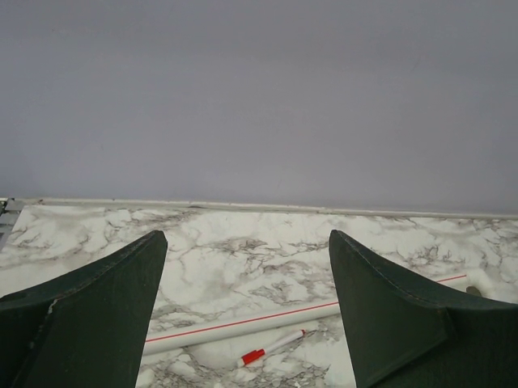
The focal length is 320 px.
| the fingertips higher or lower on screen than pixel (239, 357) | Higher. |
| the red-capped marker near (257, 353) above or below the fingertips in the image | Below. |
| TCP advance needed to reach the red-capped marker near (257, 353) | 38 mm. |
